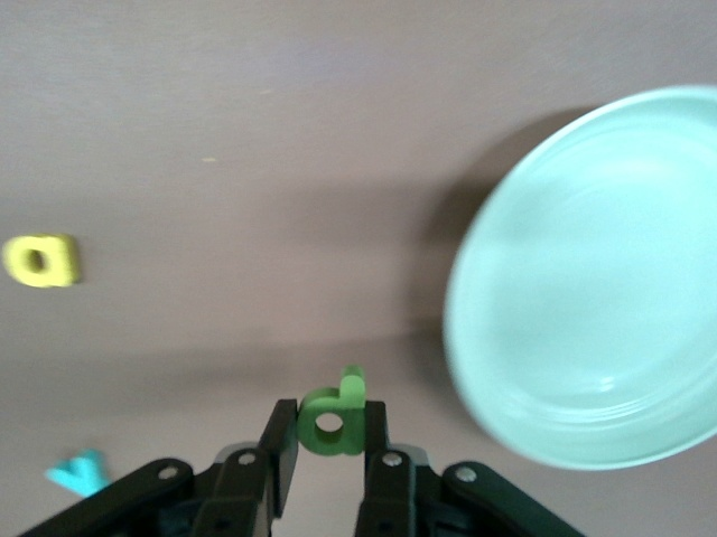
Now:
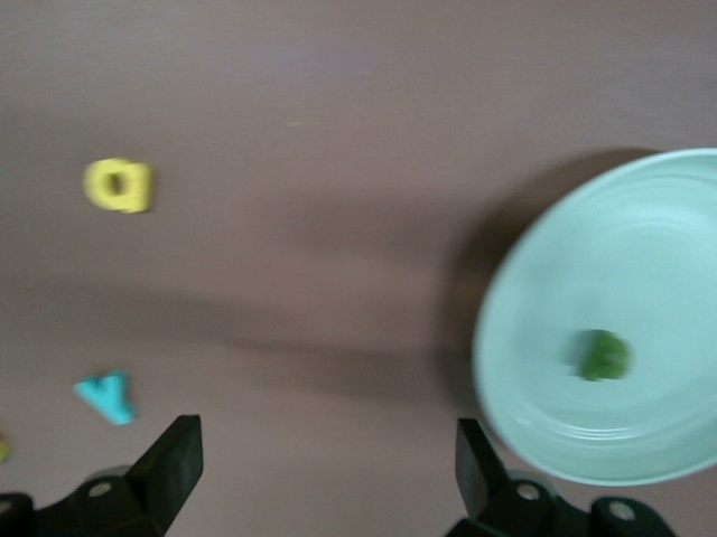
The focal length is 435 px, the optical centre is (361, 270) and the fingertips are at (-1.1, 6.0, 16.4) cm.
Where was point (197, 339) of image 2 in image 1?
[162, 400]
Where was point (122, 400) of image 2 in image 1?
[101, 479]
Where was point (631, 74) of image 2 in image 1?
[548, 33]
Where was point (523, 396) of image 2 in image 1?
[515, 386]
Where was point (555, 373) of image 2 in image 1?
[545, 355]
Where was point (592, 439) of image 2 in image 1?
[597, 420]
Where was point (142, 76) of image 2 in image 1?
[37, 145]
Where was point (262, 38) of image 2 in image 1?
[153, 79]
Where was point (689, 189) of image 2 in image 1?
[640, 139]
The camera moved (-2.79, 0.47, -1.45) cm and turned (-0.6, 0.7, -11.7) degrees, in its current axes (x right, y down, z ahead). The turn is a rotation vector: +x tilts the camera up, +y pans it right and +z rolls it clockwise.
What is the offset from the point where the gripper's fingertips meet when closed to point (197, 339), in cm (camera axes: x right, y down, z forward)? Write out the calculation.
In image 1: (162, 400)
Lens distortion: small
Without the rotation = (162, 400) rotated by (0.6, -0.7, 11.7) degrees = (134, 352)
Parallax in x = 134 - 197 = -63 px
Pixels from centre = 134 - 361 = -227 px
Depth = (focal length * move right - pixels from centre * move ahead) / parallax = (435 * (-2.79) - (-227) * (-1.45)) / (-63) = (-1213.65 - 329.15) / (-63) = -1542.8 / (-63) = 24.5 cm
Right of the camera = (x - centre x) * depth / focal length = (197 - 361) * 24.5 / 435 = -9.2 cm
Down from the camera = (y - centre y) * depth / focal length = (339 - 270) * 24.5 / 435 = 3.9 cm
From the fingertips = (right, down, depth) - fingertips = (-9.2, 3.9, 24.5) - (-1.1, 6.0, 16.4) = (-8.1, -2.1, 8.1) cm
Is that point where the fingertips would close? no
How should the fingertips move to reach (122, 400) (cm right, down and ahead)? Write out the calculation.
In image 1: (101, 479)
Lens distortion: small
Without the rotation = (101, 479) rotated by (0.6, -0.7, 11.7) degrees = (58, 417)
Parallax in x = 58 - 122 = -64 px
Pixels from centre = 58 - 361 = -303 px
Depth = (focal length * move right - pixels from centre * move ahead) / parallax = (435 * (-2.79) - (-303) * (-1.45)) / (-64) = (-1213.65 - 439.35) / (-64) = -1653 / (-64) = 25.8 cm
Right of the camera: about -14.3 cm
Down from the camera: about 7.8 cm
From the fingertips = (right, down, depth) - fingertips = (-14.3, 7.8, 25.8) - (-1.1, 6.0, 16.4) = (-13.2, 1.8, 9.4) cm
Is that point where the fingertips would close? no
